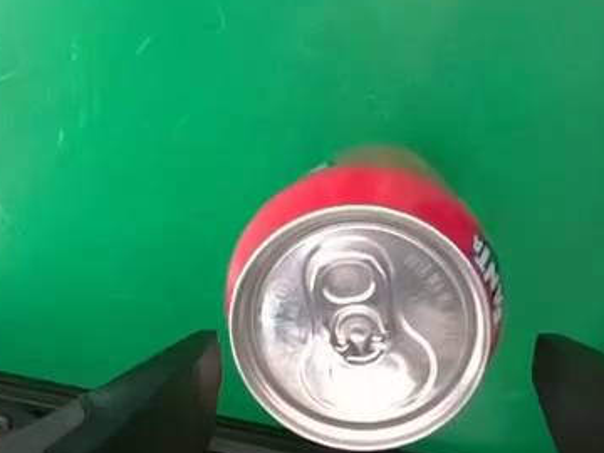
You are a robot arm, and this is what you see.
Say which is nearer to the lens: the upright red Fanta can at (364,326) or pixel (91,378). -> the upright red Fanta can at (364,326)
